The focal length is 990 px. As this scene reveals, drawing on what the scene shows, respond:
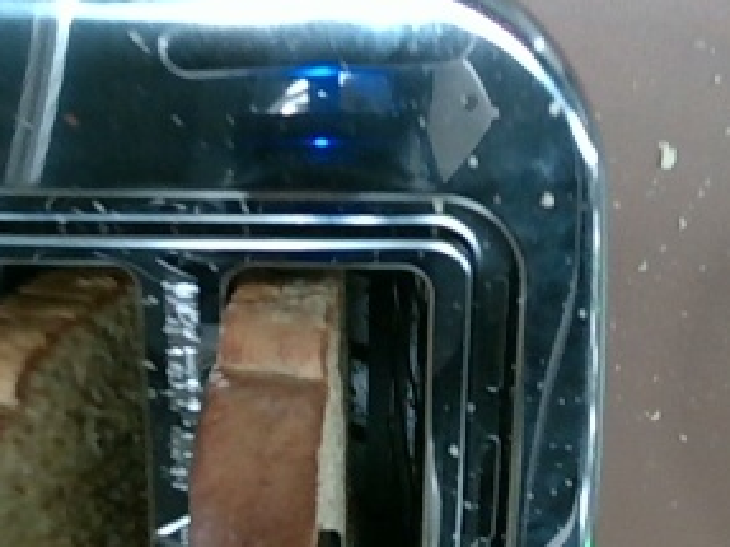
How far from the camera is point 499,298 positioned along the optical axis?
0.572 feet

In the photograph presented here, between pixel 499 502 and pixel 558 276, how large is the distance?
0.045 meters

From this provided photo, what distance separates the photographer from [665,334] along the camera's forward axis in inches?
14.60

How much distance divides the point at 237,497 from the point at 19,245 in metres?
0.062

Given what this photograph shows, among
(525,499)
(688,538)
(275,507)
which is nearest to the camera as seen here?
(275,507)

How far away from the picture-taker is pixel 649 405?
0.379 m

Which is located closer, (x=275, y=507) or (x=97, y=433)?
(x=275, y=507)

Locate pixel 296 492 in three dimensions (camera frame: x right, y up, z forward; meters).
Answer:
(-0.010, -0.031, 0.141)

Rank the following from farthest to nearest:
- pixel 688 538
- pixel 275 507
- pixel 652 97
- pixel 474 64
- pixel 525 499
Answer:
1. pixel 688 538
2. pixel 652 97
3. pixel 525 499
4. pixel 474 64
5. pixel 275 507

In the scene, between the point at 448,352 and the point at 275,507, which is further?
the point at 448,352

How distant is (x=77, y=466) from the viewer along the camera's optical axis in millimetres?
192

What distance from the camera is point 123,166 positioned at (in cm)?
16.3

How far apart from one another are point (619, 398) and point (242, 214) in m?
0.249

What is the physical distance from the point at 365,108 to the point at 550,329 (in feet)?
0.168

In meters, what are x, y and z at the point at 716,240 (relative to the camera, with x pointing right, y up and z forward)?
(0.127, 0.012, 0.361)

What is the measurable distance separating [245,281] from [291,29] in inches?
1.87

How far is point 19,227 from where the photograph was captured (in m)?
0.167

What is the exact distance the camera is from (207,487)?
14.4 cm

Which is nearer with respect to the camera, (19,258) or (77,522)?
(19,258)

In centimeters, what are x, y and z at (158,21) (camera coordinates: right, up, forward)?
(-3.4, 4.1, 15.8)

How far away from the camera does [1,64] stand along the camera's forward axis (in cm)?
15.9

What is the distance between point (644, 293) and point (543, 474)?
0.197 metres

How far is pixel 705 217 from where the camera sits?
14.10 inches
